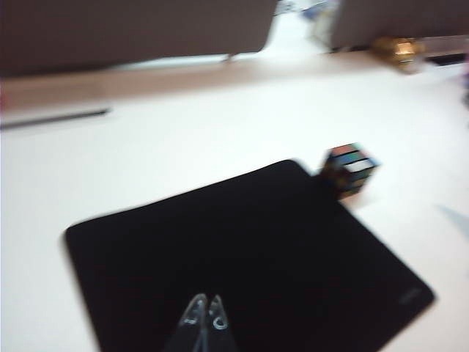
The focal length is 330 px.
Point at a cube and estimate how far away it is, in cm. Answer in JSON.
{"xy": [349, 169], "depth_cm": 48.2}
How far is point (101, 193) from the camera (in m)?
0.429
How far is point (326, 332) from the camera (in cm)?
35.1
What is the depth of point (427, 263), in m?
0.454
